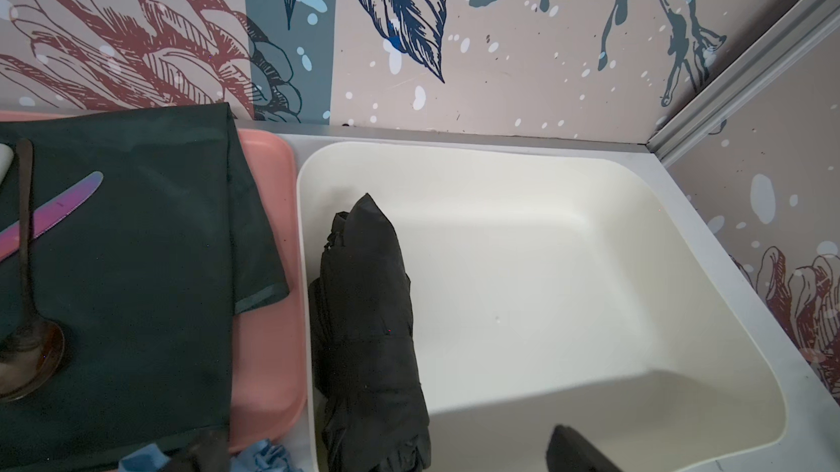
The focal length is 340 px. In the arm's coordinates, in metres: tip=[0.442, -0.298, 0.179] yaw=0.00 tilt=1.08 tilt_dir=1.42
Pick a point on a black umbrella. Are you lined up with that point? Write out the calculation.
Black umbrella: pixel (368, 341)
Spot straight below the gripper: (335, 466)
Offset right in the picture ≈ 0.014 m
Offset up in the picture ≈ 0.063 m
Picture right, in the arm's axes = (cos(yaw), sin(yaw)) = (cos(0.00), sin(0.00)) = (1.000, 0.000)
Picture up, in the arm's axes = (-sin(yaw), cos(yaw)) = (0.000, 1.000)
Move = offset right × picture right + offset up × picture up = 0.014 × (1.000, 0.000) + 0.063 × (0.000, 1.000) = (0.014, 0.063) m
Goal = tip + move = (0.442, -0.298) + (0.014, 0.063) = (0.456, -0.235) m
Distance to move = √(0.014² + 0.063²) = 0.065 m
Lined up (within 0.02 m)? 0.065 ≥ 0.02, so no
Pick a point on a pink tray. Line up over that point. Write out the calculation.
Pink tray: pixel (272, 218)
Spot straight below the gripper: (335, 466)
Offset right in the picture ≈ -0.066 m
Offset up in the picture ≈ 0.185 m
Picture right, in the arm's axes = (cos(yaw), sin(yaw)) = (cos(0.00), sin(0.00)) = (1.000, 0.000)
Picture up, in the arm's axes = (-sin(yaw), cos(yaw)) = (0.000, 1.000)
Move = offset right × picture right + offset up × picture up = -0.066 × (1.000, 0.000) + 0.185 × (0.000, 1.000) = (-0.066, 0.185) m
Goal = tip + move = (0.442, -0.298) + (-0.066, 0.185) = (0.376, -0.113) m
Distance to move = √((-0.066)² + 0.185²) = 0.196 m
Lined up before the move (within 0.02 m)? 0.196 ≥ 0.02, so no
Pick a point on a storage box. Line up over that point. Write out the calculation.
Storage box: pixel (539, 296)
Spot straight below the gripper: (335, 466)
Offset right in the picture ≈ 0.201 m
Offset up in the picture ≈ 0.143 m
Picture right, in the arm's axes = (cos(yaw), sin(yaw)) = (cos(0.00), sin(0.00)) = (1.000, 0.000)
Picture up, in the arm's axes = (-sin(yaw), cos(yaw)) = (0.000, 1.000)
Move = offset right × picture right + offset up × picture up = 0.201 × (1.000, 0.000) + 0.143 × (0.000, 1.000) = (0.201, 0.143) m
Goal = tip + move = (0.442, -0.298) + (0.201, 0.143) = (0.643, -0.155) m
Distance to move = √(0.201² + 0.143²) = 0.247 m
Lined up before the move (within 0.02 m)? 0.247 ≥ 0.02, so no
